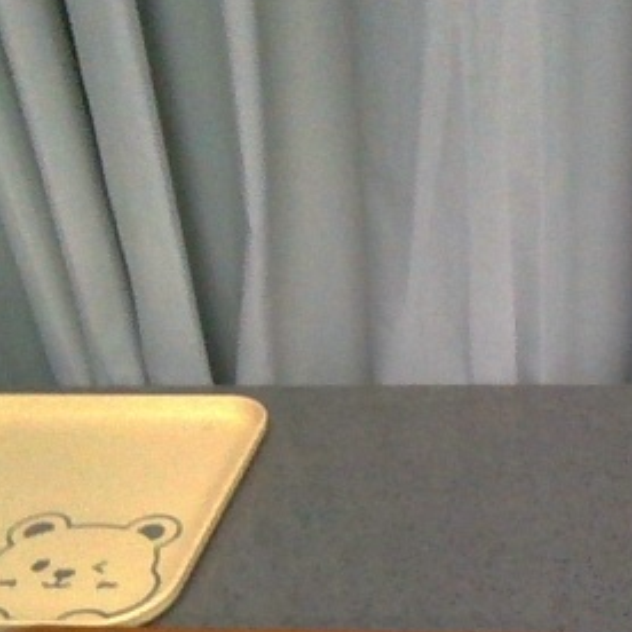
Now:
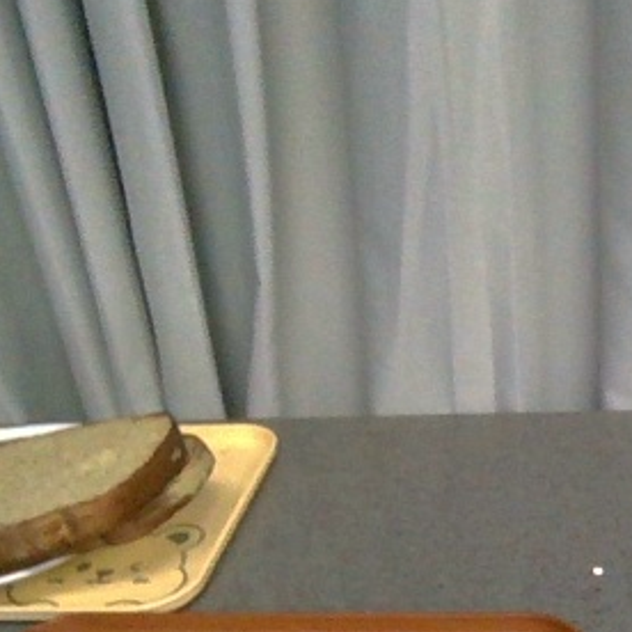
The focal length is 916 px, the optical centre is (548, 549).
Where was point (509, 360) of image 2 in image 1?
[534, 327]
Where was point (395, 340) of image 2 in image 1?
[405, 301]
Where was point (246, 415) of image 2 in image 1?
[234, 380]
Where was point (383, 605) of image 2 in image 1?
[392, 619]
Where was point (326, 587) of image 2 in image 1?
[325, 594]
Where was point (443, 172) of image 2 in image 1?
[464, 107]
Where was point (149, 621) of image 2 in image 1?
out of view
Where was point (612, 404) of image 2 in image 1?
out of view
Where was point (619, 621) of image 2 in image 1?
out of view
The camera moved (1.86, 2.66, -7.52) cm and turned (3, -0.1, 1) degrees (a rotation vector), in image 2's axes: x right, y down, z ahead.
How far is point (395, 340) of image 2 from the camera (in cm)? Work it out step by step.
Same point in image 1: (405, 301)
Lens distortion: small
Without the rotation = (405, 301) rotated by (-3, 0.1, -1) degrees = (405, 354)
Disparity in y = 354 − 340 = 14 px
Pixels from centre = 354 − 549 = -195 px
Depth = (focal length × move down − pixels from centre × move ahead) / disparity = (916 × 2.66 − (-195) × (-7.52)) / 14 = (2436.56 − 1466.4) / 14 = 970.16 / 14 = 69.3 cm
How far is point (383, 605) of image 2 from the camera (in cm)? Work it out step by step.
Same point in image 1: (392, 619)
Lens distortion: small
Without the rotation = (392, 619) rotated by (-3, 0.1, -1) degrees = (394, 670)
Disparity in y = 670 − 605 = 65 px
Pixels from centre = 670 − 549 = 121 px
Depth = (focal length × move down − pixels from centre × move ahead) / disparity = (916 × 2.66 − 121 × (-7.52)) / 65 = (2436.56 − (-909.92)) / 65 = 3346.48 / 65 = 51.5 cm
